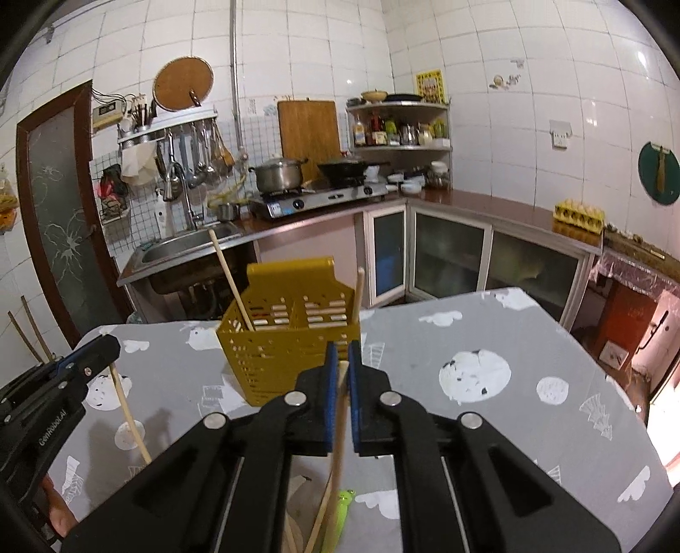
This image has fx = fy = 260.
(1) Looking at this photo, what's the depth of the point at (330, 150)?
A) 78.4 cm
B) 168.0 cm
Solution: B
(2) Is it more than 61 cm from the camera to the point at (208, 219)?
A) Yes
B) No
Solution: A
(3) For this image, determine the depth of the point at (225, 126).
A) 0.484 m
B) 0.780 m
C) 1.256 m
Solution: C
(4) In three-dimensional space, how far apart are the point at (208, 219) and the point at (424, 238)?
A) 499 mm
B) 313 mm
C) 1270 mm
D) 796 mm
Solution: C
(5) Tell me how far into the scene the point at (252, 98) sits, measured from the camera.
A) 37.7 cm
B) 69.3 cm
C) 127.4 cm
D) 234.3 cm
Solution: C
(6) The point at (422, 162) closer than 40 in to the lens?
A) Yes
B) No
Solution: B
